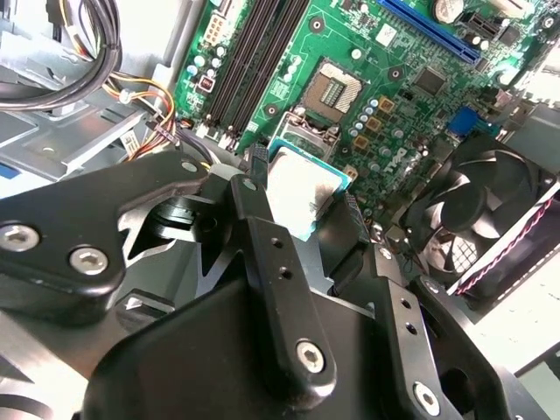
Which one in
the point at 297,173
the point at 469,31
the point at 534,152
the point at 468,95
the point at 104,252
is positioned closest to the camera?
the point at 104,252

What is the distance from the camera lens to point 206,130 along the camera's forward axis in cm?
30.1

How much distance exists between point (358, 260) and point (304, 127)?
0.639ft

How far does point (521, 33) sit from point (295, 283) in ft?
0.999

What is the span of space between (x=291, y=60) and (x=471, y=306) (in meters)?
0.221

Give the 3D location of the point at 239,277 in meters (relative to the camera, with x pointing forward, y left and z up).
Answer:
(0.082, 0.009, -0.016)

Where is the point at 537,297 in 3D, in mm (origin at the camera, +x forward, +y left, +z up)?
(190, -143, -50)

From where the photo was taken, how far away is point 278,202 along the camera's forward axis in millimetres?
151

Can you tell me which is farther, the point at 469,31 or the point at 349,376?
the point at 469,31

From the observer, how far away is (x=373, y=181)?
1.078ft

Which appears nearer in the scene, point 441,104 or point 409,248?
point 409,248

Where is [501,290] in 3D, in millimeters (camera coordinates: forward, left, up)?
(200, -130, -48)

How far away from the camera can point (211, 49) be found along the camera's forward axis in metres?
0.273

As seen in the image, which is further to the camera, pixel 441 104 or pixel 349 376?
pixel 441 104

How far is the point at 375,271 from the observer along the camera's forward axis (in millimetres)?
109

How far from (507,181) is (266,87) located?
187mm

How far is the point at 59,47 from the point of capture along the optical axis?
0.235 meters

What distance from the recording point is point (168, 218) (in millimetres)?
104

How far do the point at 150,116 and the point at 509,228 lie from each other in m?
0.266

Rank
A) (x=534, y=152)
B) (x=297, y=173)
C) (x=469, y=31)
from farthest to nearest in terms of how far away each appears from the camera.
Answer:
(x=469, y=31), (x=534, y=152), (x=297, y=173)

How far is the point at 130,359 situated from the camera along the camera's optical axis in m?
0.055

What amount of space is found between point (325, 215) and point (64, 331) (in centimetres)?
11.3

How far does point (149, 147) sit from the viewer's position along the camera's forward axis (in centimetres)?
27.2
